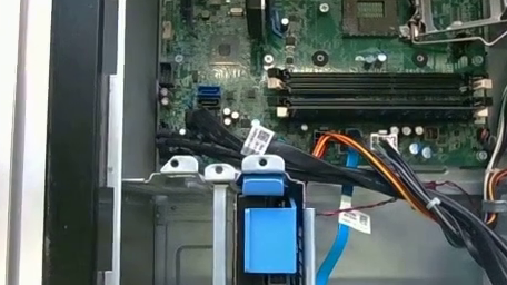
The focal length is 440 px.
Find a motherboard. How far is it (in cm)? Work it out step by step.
Location: (291, 7)
Edge pixels: (161, 35), (474, 35)
Size in the image = 474 − 161 = 313 px
Actual size ≈ 23.1 cm
Depth = focal length × actual size ÷ size in the image = 440 × 23.1 ÷ 313 = 32.5 cm
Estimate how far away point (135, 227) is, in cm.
28.1
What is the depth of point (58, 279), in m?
0.161
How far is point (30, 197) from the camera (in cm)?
33.7
